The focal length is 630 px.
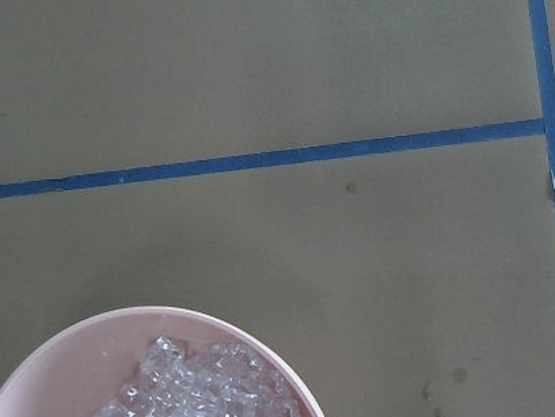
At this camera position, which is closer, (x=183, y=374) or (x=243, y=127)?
(x=183, y=374)

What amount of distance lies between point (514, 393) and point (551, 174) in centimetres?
13.5

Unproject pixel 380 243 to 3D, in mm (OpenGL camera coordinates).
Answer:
(66, -23, -398)

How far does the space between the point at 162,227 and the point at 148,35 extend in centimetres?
14.0

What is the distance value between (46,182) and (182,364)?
180 mm

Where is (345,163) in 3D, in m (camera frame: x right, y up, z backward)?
(0.045, 0.030, -0.412)

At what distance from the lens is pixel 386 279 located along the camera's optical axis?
395 millimetres

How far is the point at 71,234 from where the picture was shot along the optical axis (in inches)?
17.88

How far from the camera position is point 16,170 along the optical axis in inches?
18.61

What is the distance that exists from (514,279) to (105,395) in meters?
0.261

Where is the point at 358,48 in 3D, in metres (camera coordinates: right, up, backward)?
(0.055, 0.108, -0.420)

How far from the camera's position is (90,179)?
1.499ft

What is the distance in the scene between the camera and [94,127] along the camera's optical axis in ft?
1.516

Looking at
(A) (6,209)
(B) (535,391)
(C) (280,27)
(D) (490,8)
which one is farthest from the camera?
(A) (6,209)

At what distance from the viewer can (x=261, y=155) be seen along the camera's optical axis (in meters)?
0.427

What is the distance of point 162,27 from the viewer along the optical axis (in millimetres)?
460

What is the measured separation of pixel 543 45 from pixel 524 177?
8.7cm

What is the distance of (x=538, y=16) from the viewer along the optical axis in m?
0.393

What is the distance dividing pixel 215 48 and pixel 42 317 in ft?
0.730

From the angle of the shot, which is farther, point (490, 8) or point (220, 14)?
point (220, 14)

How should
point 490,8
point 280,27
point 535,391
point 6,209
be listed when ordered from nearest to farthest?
point 535,391 < point 490,8 < point 280,27 < point 6,209

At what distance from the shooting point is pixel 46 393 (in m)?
0.366
